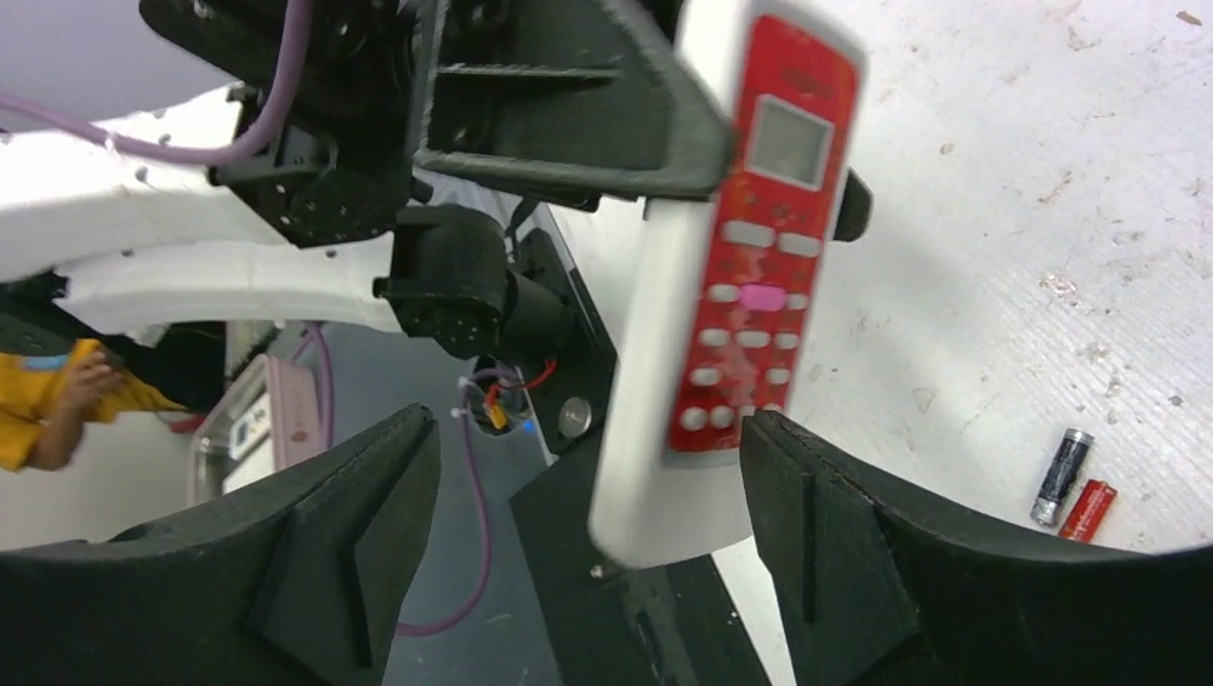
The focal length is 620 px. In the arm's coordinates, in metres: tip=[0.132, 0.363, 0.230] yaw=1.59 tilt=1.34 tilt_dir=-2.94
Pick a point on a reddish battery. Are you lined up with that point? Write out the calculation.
Reddish battery: pixel (1097, 496)
Where the gripper would land, going straight down: (876, 515)
Gap right in the picture ≈ 0.092 m
Gap up in the picture ≈ -0.002 m
Picture right, in the arm's axes = (cos(yaw), sin(yaw)) = (cos(1.59), sin(1.59)) = (-0.019, 1.000)
Picture up, in the arm's axes = (-sin(yaw), cos(yaw)) = (-1.000, -0.019)
Move = gap right × picture right + gap up × picture up = 0.092 × (-0.019, 1.000) + (-0.002) × (-1.000, -0.019) = (0.000, 0.092) m
Goal = tip + move = (0.132, 0.363) + (0.000, 0.092) = (0.132, 0.455) m
Distance to move = √(0.000² + 0.092²) = 0.092 m
Lined up (within 0.02 m)? 0.092 ≥ 0.02, so no
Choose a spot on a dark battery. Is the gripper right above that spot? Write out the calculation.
Dark battery: pixel (1076, 443)
Where the gripper would land, going straight down: (876, 515)
Gap right in the picture ≈ 0.090 m
Gap up in the picture ≈ 0.020 m
Picture right, in the arm's axes = (cos(yaw), sin(yaw)) = (cos(1.59), sin(1.59)) = (-0.019, 1.000)
Picture up, in the arm's axes = (-sin(yaw), cos(yaw)) = (-1.000, -0.019)
Move = gap right × picture right + gap up × picture up = 0.090 × (-0.019, 1.000) + 0.020 × (-1.000, -0.019) = (-0.022, 0.090) m
Goal = tip + move = (0.132, 0.363) + (-0.022, 0.090) = (0.110, 0.453) m
Distance to move = √((-0.022)² + 0.090²) = 0.093 m
Lined up (within 0.02 m)? 0.093 ≥ 0.02, so no
